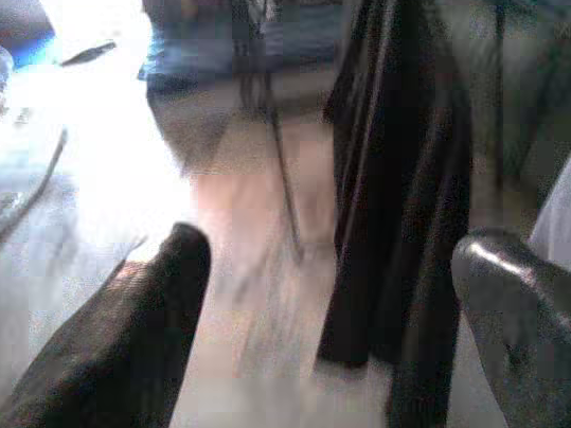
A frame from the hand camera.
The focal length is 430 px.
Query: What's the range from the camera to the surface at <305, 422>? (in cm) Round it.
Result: Roughly 76 centimetres
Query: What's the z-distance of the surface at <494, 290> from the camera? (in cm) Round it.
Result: Roughly 8 centimetres
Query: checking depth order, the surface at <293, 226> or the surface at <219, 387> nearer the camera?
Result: The surface at <219, 387>
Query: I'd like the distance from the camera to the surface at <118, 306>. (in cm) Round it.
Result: Roughly 7 centimetres
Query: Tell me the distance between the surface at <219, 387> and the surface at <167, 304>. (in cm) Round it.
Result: Roughly 82 centimetres
